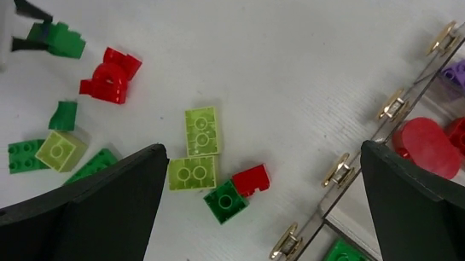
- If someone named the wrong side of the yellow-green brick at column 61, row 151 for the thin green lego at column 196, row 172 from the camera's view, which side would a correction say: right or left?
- Right
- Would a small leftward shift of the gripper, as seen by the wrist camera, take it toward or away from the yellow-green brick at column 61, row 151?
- Toward
